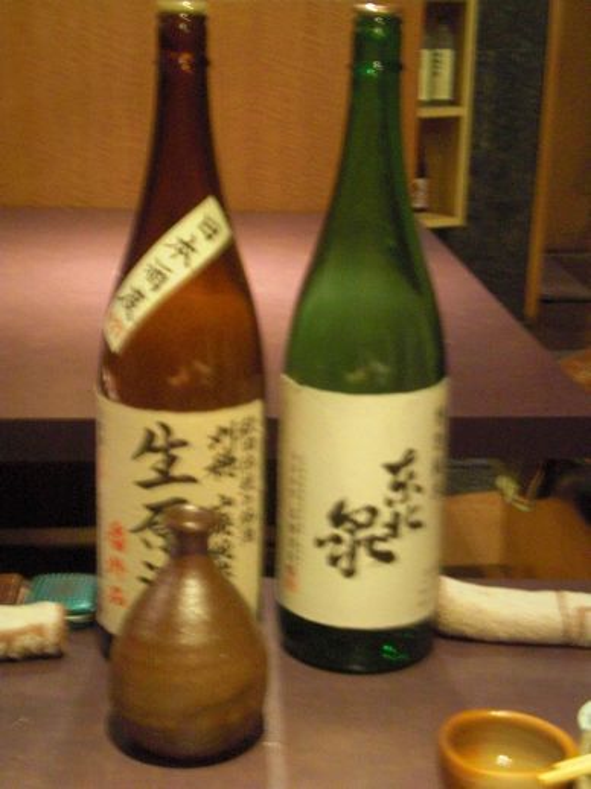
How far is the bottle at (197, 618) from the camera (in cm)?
78.9
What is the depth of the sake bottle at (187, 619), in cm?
78.9
